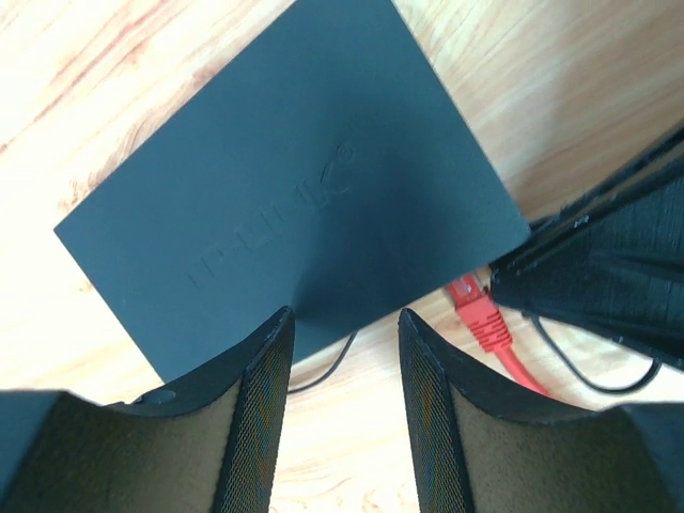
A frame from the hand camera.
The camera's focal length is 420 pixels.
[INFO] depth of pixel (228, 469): 6.8 cm
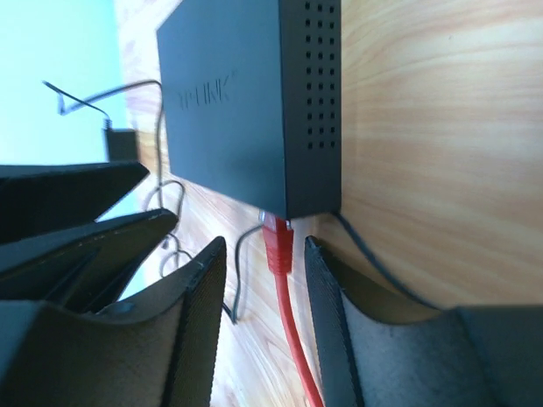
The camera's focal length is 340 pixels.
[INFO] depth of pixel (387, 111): 10.4 cm
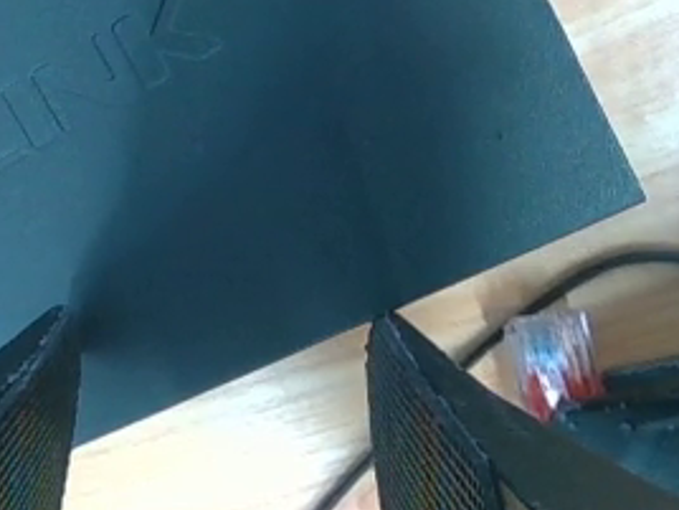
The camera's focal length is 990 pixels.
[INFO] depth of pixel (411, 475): 11.7 cm
